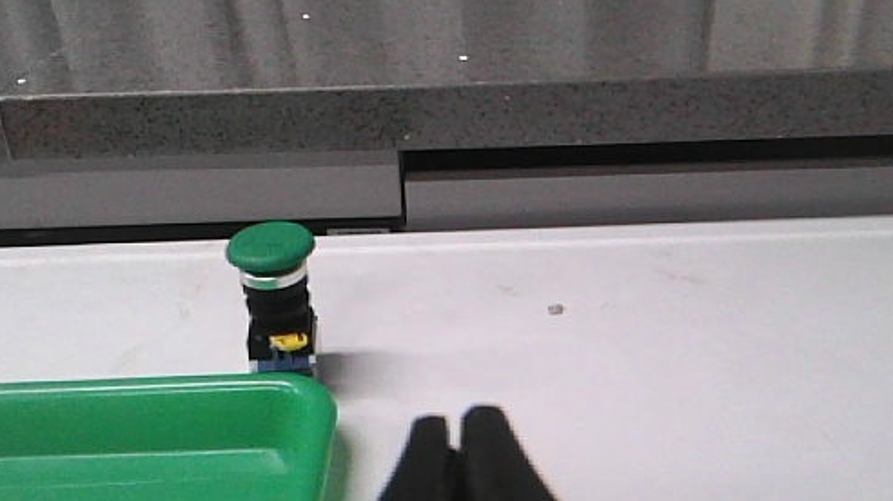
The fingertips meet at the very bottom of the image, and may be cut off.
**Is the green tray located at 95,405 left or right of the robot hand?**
My answer: left.

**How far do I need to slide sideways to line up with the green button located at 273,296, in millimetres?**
About 82 mm to the left, I think.

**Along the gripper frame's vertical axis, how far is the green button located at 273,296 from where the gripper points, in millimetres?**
You'd move 91 mm down.

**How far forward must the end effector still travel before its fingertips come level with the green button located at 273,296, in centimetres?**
25.8 cm.

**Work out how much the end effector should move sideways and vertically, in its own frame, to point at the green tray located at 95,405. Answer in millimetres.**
Shift 156 mm to the left and 132 mm down.

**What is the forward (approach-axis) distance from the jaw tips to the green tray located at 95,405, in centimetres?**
23.5 cm forward.

